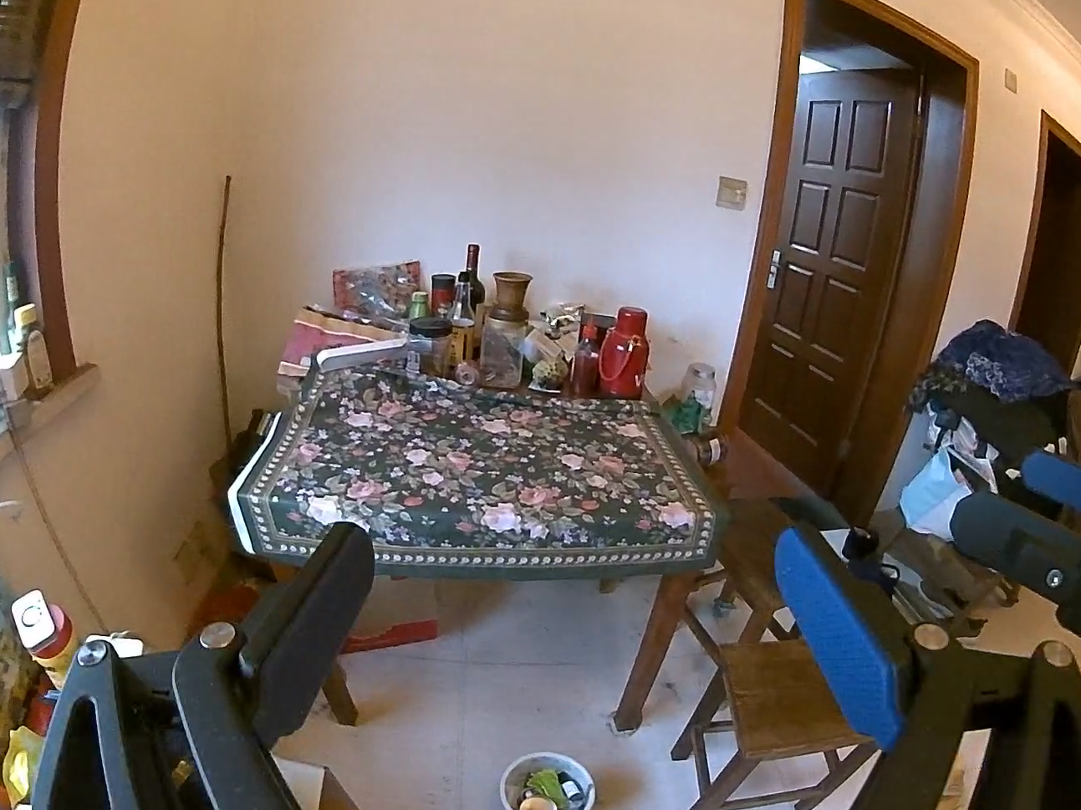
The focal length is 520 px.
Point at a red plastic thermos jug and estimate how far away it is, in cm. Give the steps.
Location: (622, 362)
Edge pixels: (618, 397), (631, 306)
Size in the image = √((631 − 618)² + (397 − 306)²) = 92 px
Actual size ≈ 19.9 cm
Depth = focal length × actual size / size in the image = 520 × 19.9 / 92 = 112.5 cm
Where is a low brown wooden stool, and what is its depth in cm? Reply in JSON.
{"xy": [784, 712], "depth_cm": 70.5}
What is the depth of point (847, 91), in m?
1.805
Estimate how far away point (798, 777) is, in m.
0.942
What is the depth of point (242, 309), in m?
1.273
